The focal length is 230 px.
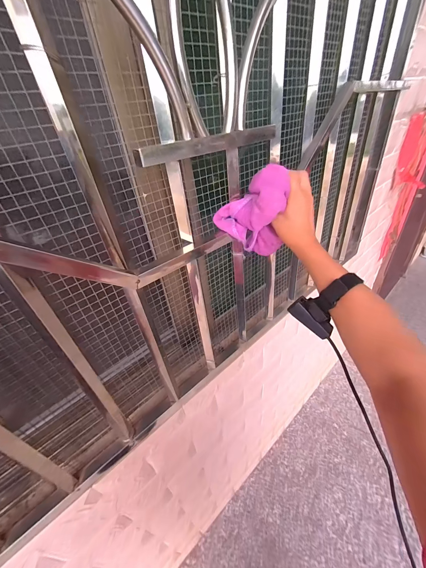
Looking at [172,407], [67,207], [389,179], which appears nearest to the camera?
[67,207]

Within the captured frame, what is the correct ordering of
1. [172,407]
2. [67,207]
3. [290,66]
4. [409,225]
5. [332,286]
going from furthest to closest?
[409,225] > [172,407] > [290,66] > [332,286] > [67,207]

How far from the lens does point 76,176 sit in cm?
25.3

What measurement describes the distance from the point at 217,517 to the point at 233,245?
52.60 inches

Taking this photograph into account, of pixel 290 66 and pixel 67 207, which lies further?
pixel 290 66

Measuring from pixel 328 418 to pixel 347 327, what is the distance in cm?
139.5

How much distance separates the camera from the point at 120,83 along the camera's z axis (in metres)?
0.256

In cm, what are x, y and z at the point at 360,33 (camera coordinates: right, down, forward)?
(32.5, -55.2, 50.6)

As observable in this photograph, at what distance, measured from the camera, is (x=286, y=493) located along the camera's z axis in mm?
1129

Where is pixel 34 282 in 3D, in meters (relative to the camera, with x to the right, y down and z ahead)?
(-0.205, -0.002, 0.264)

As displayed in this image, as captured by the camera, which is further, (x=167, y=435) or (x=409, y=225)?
(x=409, y=225)

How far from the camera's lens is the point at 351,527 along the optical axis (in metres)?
1.004

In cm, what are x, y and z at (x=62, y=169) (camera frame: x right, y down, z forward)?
(-15.9, -12.2, 24.3)

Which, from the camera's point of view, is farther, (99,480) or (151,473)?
(151,473)

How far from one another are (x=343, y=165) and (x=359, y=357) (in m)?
0.578

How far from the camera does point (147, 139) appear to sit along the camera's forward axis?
0.296m

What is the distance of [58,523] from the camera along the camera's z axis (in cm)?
40.2

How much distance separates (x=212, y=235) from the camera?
1.372 feet

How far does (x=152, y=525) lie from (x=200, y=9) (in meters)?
1.109

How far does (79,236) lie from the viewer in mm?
279

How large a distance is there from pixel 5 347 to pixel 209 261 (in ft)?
1.050

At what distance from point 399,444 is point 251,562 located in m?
1.284

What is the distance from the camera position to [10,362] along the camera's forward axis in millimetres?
284
